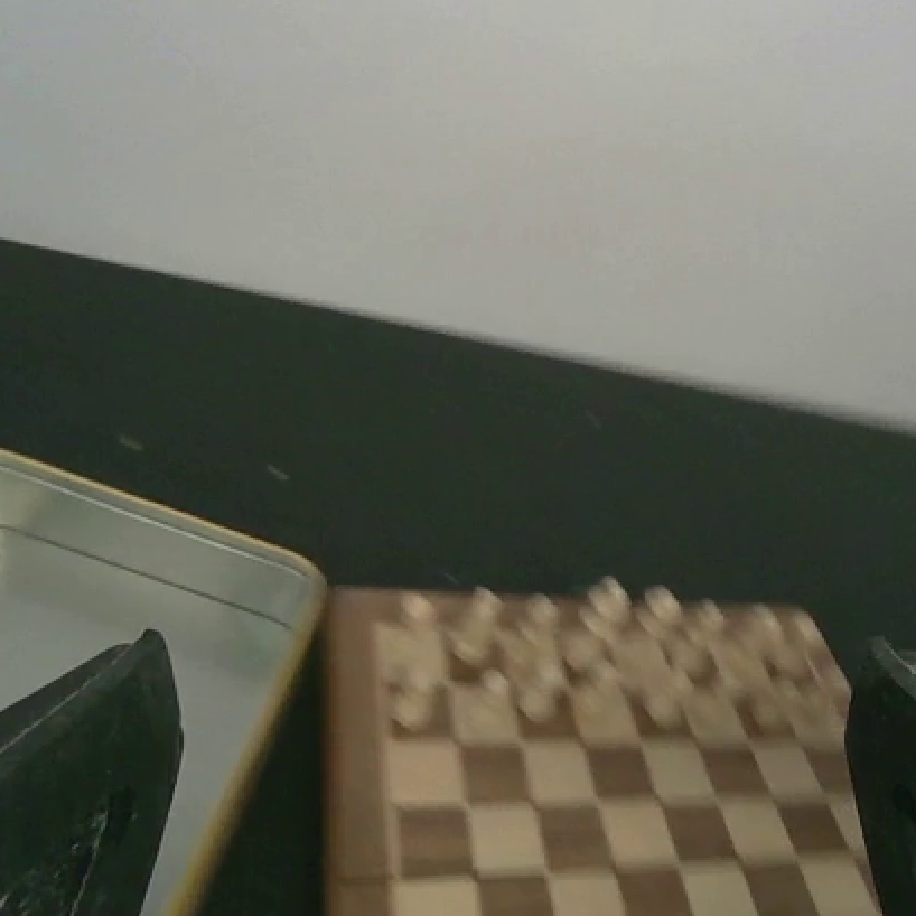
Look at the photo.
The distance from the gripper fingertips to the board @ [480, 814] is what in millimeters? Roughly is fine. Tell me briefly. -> Approximately 307 millimetres.
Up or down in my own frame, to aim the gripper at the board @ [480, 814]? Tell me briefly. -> Move down.
